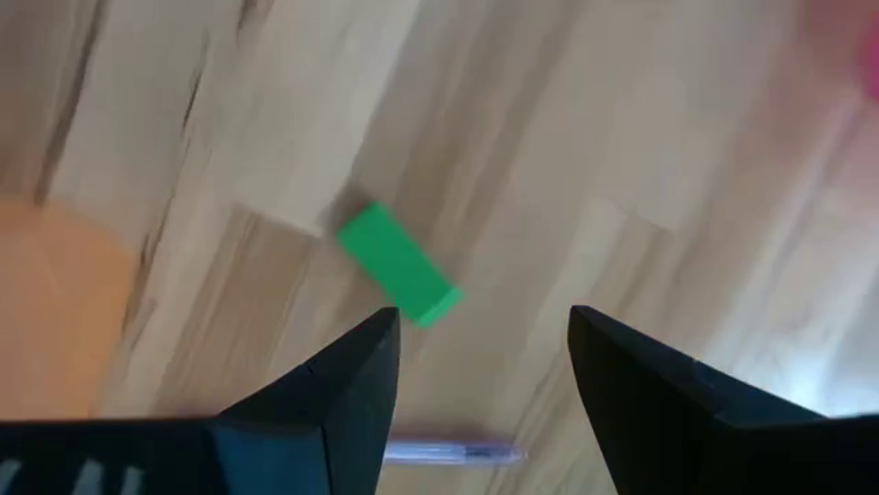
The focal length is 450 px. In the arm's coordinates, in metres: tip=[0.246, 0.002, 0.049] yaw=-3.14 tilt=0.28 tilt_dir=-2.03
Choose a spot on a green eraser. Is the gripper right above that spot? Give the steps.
Green eraser: at (398, 264)
Going straight down, the gripper lands at: (456, 280)
Offset right in the picture ≈ -0.022 m
Offset up in the picture ≈ 0.007 m
Picture right, in the arm's axes = (cos(yaw), sin(yaw)) = (cos(-3.14), sin(-3.14)) = (-1.000, -0.002)
Picture up, in the arm's axes = (-sin(yaw), cos(yaw)) = (0.002, -1.000)
Move = offset right × picture right + offset up × picture up = -0.022 × (-1.000, -0.002) + 0.007 × (0.002, -1.000) = (0.022, -0.007) m
Goal = tip + move = (0.246, 0.002) + (0.022, -0.007) = (0.268, -0.005) m
Distance to move = √(0.022² + (-0.007)²) = 0.023 m
Lined up (within 0.02 m)? 0.023 ≥ 0.02, so no
